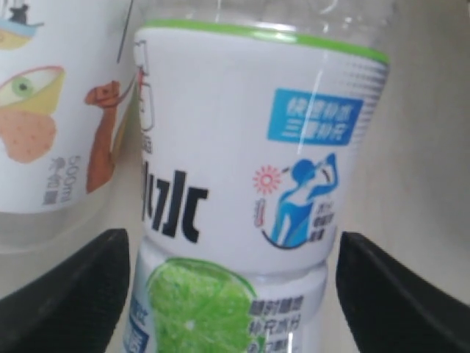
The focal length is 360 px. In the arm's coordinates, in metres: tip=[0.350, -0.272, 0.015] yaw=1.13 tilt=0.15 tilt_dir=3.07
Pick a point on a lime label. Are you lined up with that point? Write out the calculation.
Lime label: at (242, 184)
Going straight down, the gripper lands at: (238, 256)
Gap right in the image ≈ 0.001 m
Gap up in the image ≈ 0.035 m
Image right, in the arm's axes = (cos(yaw), sin(yaw)) = (cos(1.13), sin(1.13)) = (0.427, 0.904)
Image up, in the arm's axes = (-sin(yaw), cos(yaw)) = (-0.904, 0.427)
Move = gap right · image right + gap up · image up = 0.001 · (0.427, 0.904) + 0.035 · (-0.904, 0.427) = (-0.031, 0.016) m
New position = tip + move = (0.350, -0.272) + (-0.031, 0.016) = (0.319, -0.256) m
Distance to move = √((-0.031)² + 0.016²) = 0.035 m
Lined up (within 0.02 m)? 0.035 ≥ 0.02, so no
